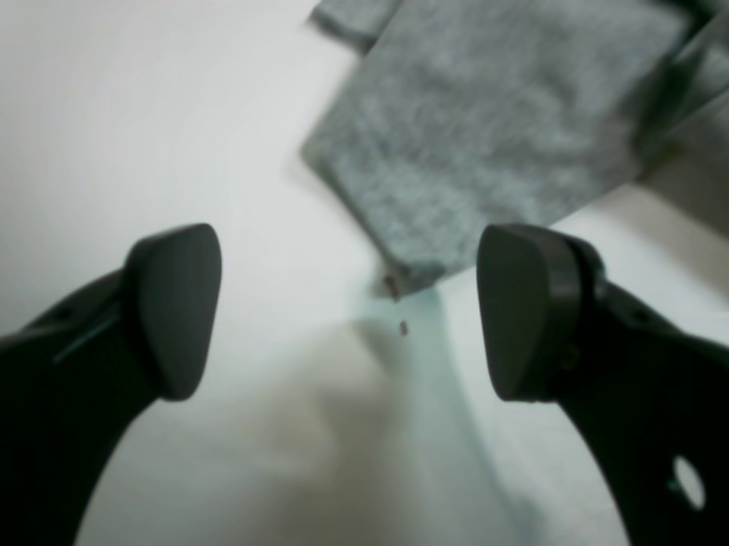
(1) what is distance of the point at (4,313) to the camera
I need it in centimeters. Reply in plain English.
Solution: The estimated depth of the point at (4,313) from the camera is 16.4 centimeters.
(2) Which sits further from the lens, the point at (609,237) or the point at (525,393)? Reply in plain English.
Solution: Between the point at (525,393) and the point at (609,237), the greater distance from the camera belongs to the point at (609,237).
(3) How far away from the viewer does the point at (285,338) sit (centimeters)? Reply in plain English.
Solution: From the lens, the point at (285,338) is about 15.1 centimeters away.
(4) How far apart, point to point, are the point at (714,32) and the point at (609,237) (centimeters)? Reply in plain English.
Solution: The distance separating the point at (714,32) and the point at (609,237) is roughly 8.4 centimeters.
